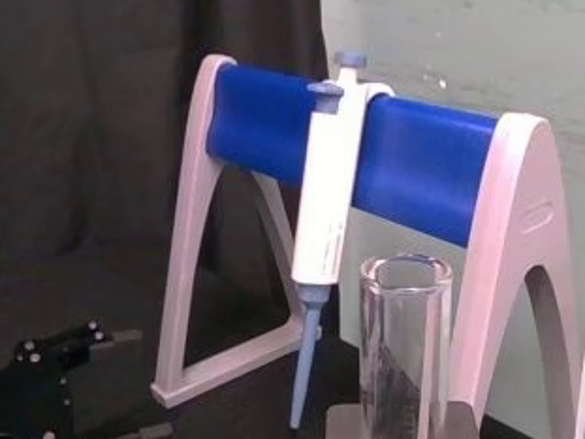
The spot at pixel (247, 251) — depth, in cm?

107.7

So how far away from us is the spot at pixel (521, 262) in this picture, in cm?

37.6

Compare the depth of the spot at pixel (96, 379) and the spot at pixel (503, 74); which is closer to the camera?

spot at pixel (96, 379)

